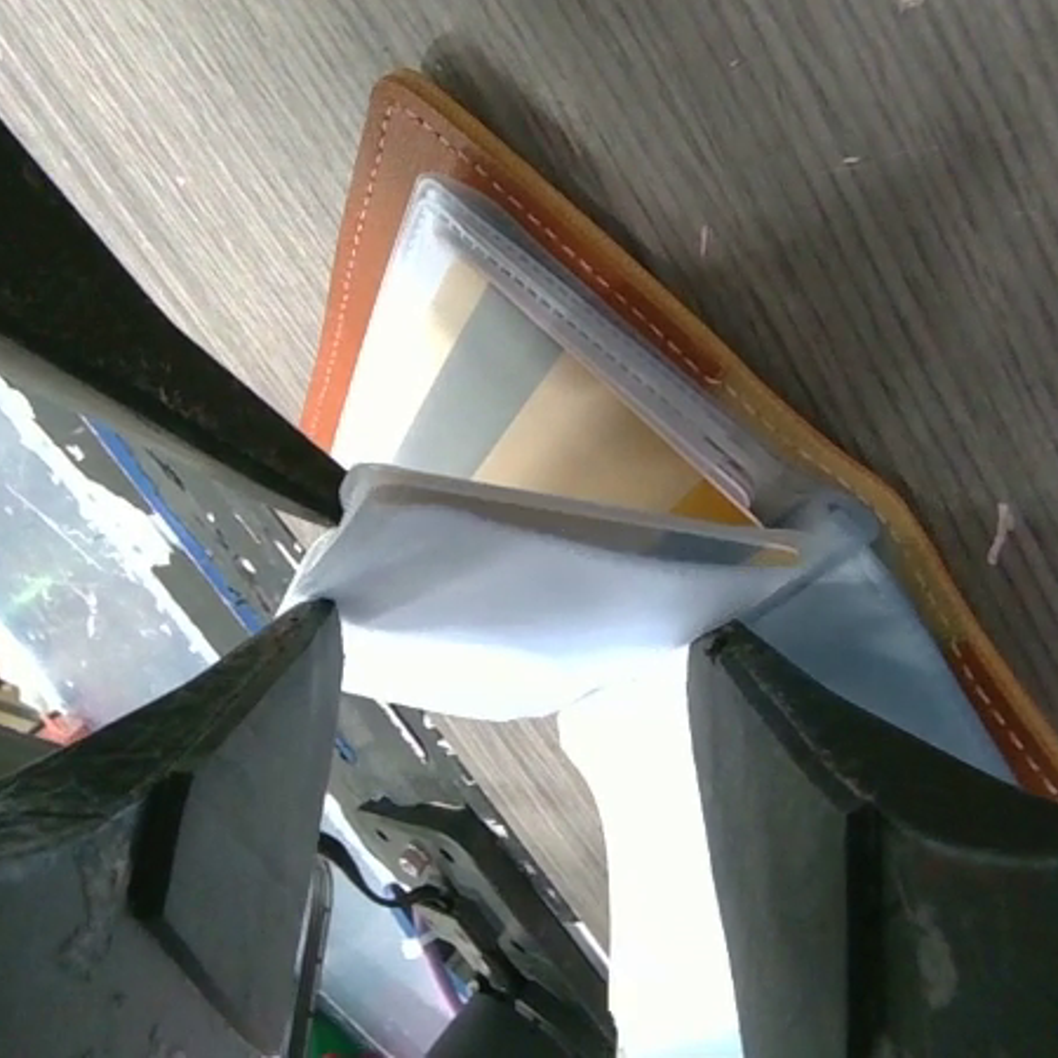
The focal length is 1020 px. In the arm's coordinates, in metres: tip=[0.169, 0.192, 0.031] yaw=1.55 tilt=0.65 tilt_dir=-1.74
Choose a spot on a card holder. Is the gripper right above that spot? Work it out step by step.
Card holder: at (429, 139)
Going straight down, the gripper lands at: (510, 629)
Offset right in the image ≈ -0.030 m
Offset up in the image ≈ 0.057 m
Image right, in the arm's axes = (cos(yaw), sin(yaw)) = (cos(1.55), sin(1.55)) = (0.021, 1.000)
Image up, in the arm's axes = (-sin(yaw), cos(yaw)) = (-1.000, 0.021)
Move = offset right * image right + offset up * image up = -0.030 * (0.021, 1.000) + 0.057 * (-1.000, 0.021) = (-0.058, -0.029) m
New position = tip + move = (0.169, 0.192) + (-0.058, -0.029) = (0.111, 0.163) m
Distance to move = sqrt((-0.058)^2 + (-0.029)^2) = 0.065 m
Lined up (within 0.02 m)? 0.065 >= 0.02, so no
